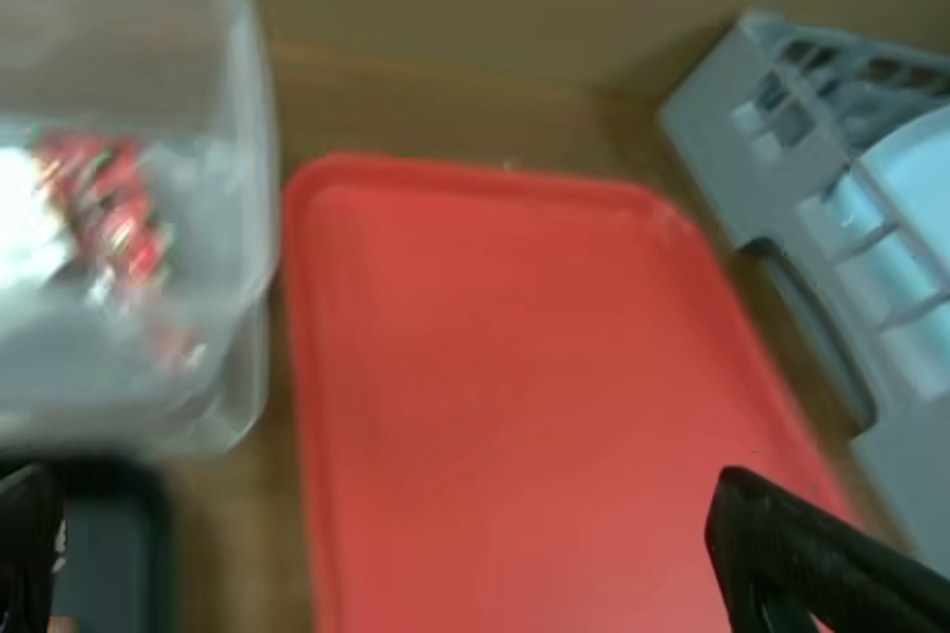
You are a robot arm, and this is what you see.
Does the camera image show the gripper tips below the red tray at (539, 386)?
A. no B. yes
B
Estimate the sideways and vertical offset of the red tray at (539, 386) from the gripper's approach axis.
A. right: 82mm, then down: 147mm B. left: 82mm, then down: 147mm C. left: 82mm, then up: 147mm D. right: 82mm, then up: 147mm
A
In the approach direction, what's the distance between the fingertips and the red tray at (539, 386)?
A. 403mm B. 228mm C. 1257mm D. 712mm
B
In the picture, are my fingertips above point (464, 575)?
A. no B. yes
B
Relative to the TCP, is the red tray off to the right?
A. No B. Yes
B
